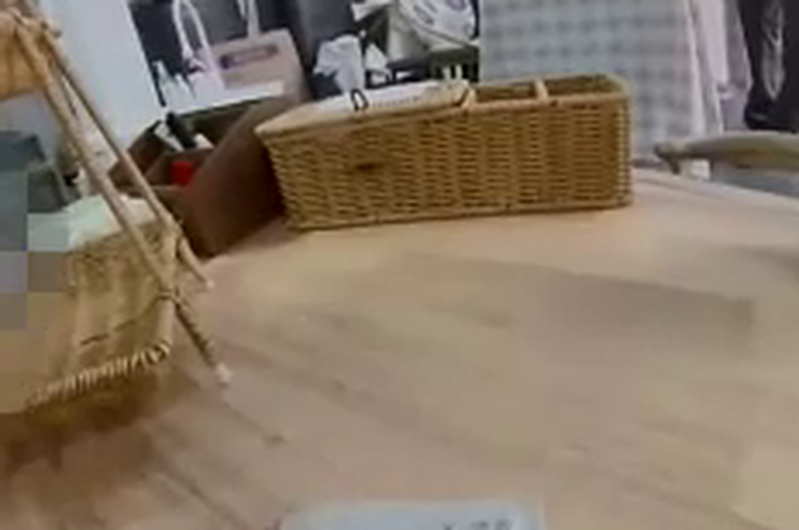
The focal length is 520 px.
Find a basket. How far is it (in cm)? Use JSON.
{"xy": [463, 146], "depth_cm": 39.8}
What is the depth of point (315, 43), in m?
2.694
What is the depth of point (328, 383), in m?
0.276
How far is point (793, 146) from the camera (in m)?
0.599
